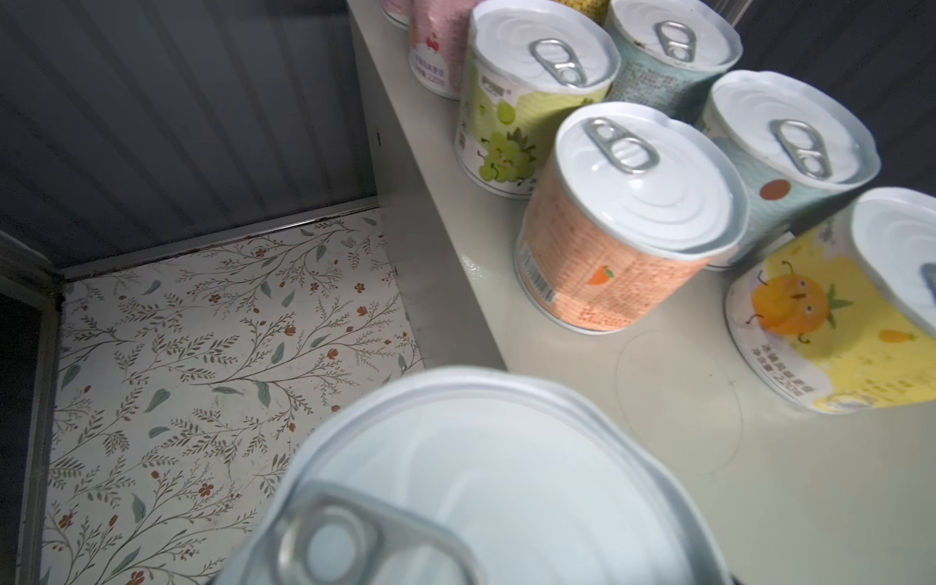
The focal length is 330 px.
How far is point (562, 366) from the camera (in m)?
0.151
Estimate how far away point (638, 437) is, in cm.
14.1
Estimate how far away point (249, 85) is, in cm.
42.1
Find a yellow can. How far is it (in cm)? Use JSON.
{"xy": [830, 311], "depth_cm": 13.0}
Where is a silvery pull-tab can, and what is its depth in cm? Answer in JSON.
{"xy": [677, 43], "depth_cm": 17.4}
